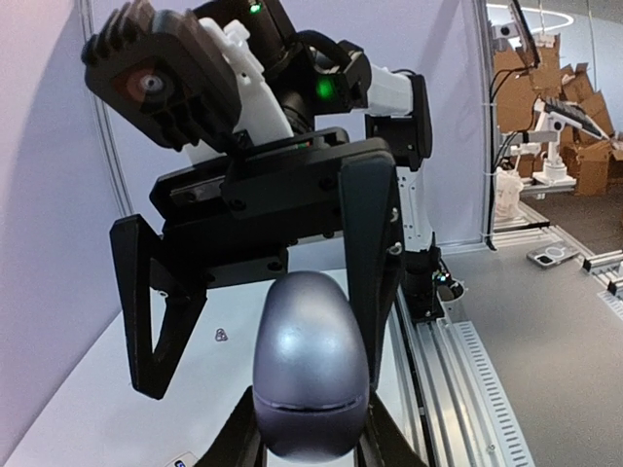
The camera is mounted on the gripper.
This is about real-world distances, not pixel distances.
Any idea how far the point at [201, 53] is from the point at [122, 110]? -> Going straight from the point at [201, 53] to the point at [122, 110] covers 0.034 meters.
What's the distance from my viewpoint to the point at [122, 110]? -> The point at [122, 110] sits 0.093 meters from the camera.
Is the gap between the camera and the point at [71, 377] smaller than 1 meter? (yes/no) -> yes
The point at [34, 241] is how far from the camera? -> In camera coordinates, the point at [34, 241] has a depth of 0.544 meters.
